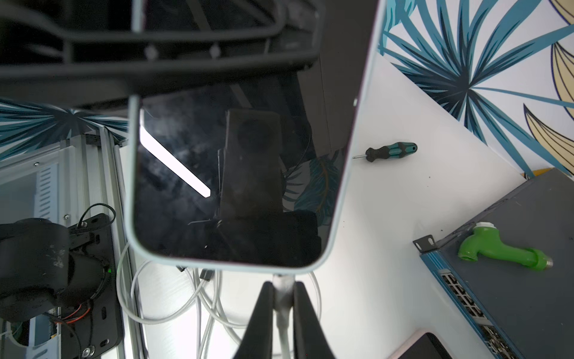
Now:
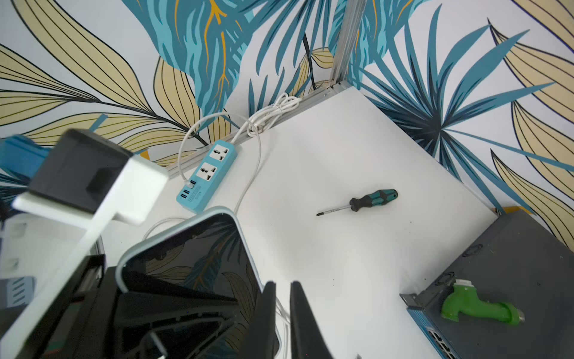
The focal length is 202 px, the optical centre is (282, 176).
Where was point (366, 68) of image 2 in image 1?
[391, 31]
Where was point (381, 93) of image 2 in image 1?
[406, 57]
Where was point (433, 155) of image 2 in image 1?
[458, 119]
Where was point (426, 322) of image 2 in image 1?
[440, 263]
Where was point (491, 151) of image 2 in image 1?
[524, 106]
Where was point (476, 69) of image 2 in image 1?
[513, 12]
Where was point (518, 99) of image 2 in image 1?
[560, 40]
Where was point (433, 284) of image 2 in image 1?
[450, 234]
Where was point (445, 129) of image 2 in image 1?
[473, 88]
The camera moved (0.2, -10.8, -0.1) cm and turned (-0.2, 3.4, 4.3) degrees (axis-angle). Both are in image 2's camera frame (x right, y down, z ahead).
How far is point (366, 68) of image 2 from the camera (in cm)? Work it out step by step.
In image 1: (391, 31)
Lens distortion: small, but non-square pixels can throw off triangulation
Depth ≈ 55.4 cm
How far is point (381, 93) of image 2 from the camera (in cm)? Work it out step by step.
In image 1: (406, 57)
Lens distortion: small, but non-square pixels can throw off triangulation
Depth ≈ 55.1 cm
